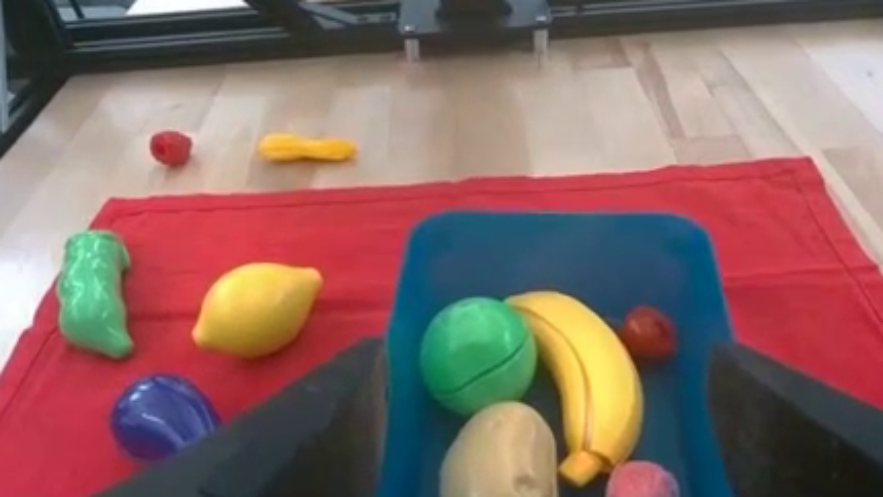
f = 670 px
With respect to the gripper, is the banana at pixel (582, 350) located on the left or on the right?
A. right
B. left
A
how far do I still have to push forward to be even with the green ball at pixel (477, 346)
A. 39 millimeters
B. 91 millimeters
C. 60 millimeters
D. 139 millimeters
D
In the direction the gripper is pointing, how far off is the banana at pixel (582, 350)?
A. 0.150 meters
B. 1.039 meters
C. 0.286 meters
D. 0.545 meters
A
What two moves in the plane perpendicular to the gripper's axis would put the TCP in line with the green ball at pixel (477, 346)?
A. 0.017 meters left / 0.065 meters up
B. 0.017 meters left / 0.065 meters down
B
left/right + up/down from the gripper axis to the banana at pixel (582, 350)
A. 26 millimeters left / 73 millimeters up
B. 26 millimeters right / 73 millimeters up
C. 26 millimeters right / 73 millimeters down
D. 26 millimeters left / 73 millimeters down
C
